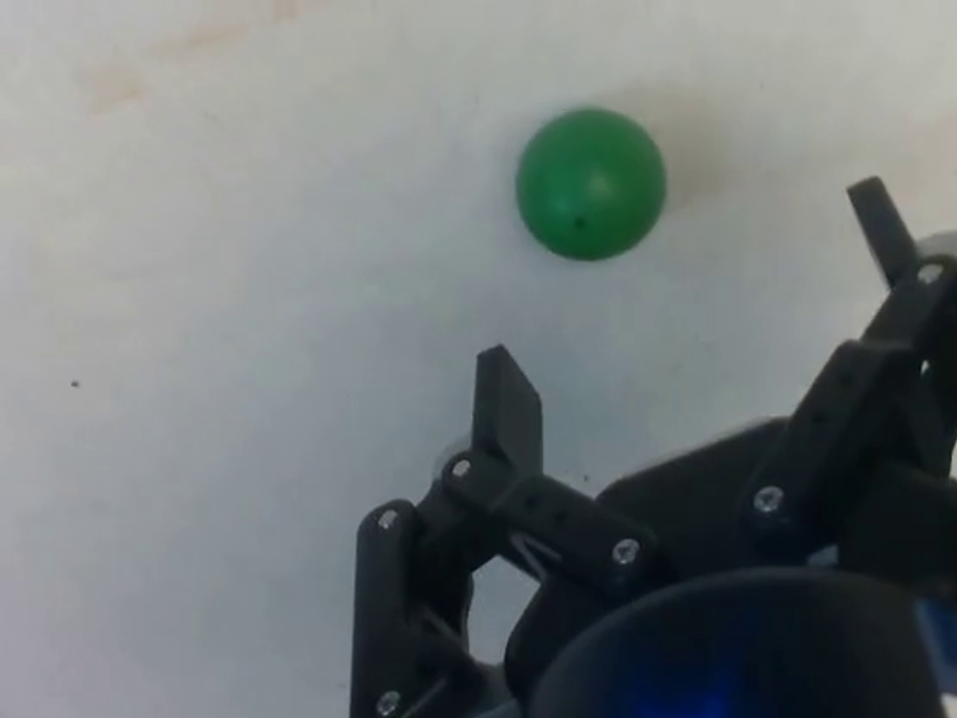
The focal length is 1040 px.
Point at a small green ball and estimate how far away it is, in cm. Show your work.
Pixel: (590, 183)
Endpoints: (591, 107), (591, 259)
Span in the image = 259 - 107 = 152 px
True span ≈ 4.1 cm
Distance = focal length × true span / span in the image = 1040 × 4.1 / 152 = 28.1 cm
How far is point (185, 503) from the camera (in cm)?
42.1
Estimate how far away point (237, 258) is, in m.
0.352
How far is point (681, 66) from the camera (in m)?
0.304
